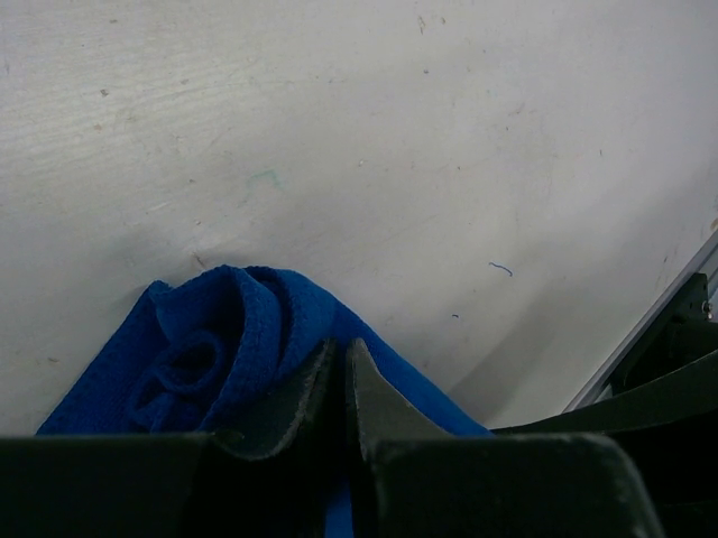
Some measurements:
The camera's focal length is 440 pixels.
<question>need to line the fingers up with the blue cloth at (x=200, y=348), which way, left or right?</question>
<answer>left</answer>
